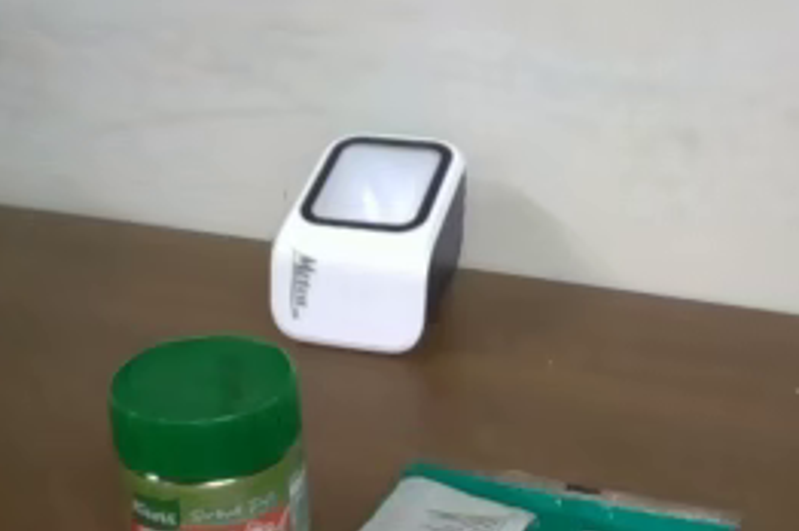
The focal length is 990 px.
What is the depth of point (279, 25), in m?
0.633
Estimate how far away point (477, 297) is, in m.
0.621
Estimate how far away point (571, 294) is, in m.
0.625
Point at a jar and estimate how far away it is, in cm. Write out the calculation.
Location: (202, 395)
Edges: (125, 485), (304, 463)
Size in the image = sqrt((304 - 125)^2 + (485 - 463)^2) = 180 px
True size ≈ 6.2 cm
Distance = focal length * true size / size in the image = 990 * 6.2 / 180 = 34.1 cm
